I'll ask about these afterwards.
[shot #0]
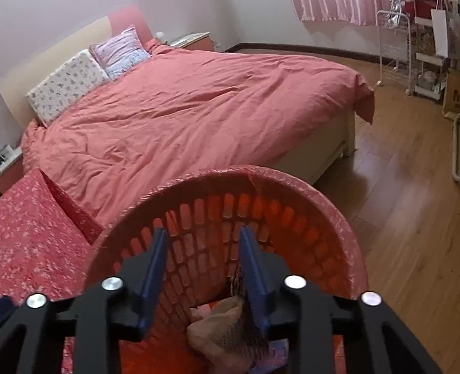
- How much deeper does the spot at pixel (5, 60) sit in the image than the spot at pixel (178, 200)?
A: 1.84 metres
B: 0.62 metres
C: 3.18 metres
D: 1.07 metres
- D: 1.07 metres
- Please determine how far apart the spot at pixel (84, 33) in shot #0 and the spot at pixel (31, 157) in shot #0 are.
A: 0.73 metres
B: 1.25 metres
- B: 1.25 metres
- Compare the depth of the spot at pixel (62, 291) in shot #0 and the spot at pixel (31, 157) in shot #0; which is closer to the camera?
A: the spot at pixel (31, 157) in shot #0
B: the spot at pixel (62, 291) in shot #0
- B: the spot at pixel (62, 291) in shot #0
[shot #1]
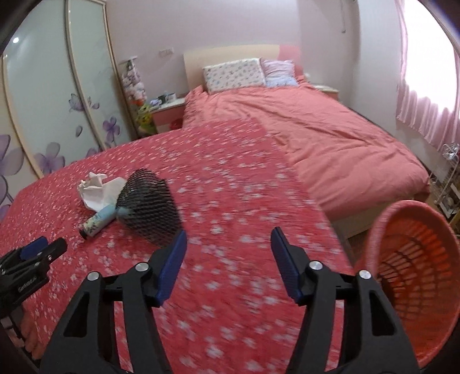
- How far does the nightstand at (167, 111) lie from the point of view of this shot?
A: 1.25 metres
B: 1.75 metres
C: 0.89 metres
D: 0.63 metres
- B: 1.75 metres
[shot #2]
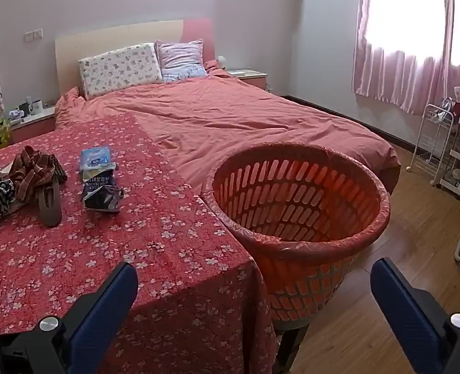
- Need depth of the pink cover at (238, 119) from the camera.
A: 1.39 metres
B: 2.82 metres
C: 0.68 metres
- A: 1.39 metres
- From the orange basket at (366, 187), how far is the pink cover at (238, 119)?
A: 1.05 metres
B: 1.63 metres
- A: 1.05 metres
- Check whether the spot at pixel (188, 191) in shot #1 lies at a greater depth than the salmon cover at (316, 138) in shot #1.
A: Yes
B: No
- B: No
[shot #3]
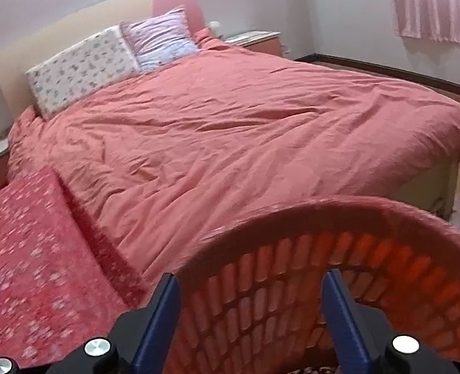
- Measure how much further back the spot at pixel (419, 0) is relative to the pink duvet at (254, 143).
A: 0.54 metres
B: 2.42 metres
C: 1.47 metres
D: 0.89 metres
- D: 0.89 metres
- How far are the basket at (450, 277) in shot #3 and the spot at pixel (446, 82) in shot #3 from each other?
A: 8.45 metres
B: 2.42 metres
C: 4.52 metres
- B: 2.42 metres
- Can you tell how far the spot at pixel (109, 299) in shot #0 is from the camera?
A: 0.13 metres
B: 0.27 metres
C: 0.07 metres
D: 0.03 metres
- C: 0.07 metres
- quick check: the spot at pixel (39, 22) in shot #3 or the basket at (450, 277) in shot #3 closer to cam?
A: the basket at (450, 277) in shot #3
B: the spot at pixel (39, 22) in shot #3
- A: the basket at (450, 277) in shot #3
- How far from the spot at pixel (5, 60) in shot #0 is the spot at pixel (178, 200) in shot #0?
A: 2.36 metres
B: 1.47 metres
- A: 2.36 metres
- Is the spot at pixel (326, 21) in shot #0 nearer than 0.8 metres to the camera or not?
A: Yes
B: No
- B: No
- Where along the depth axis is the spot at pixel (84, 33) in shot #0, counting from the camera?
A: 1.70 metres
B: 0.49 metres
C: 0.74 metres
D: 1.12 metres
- A: 1.70 metres
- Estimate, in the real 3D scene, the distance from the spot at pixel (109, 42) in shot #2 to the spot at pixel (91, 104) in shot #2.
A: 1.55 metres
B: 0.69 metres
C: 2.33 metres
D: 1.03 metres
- B: 0.69 metres
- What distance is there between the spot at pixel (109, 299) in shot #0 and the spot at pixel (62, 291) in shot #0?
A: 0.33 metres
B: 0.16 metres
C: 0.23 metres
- C: 0.23 metres
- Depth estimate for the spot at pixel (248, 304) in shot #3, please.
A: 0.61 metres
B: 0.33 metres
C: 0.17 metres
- B: 0.33 metres
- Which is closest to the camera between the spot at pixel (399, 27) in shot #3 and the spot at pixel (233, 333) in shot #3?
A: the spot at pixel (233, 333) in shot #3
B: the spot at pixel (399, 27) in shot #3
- A: the spot at pixel (233, 333) in shot #3
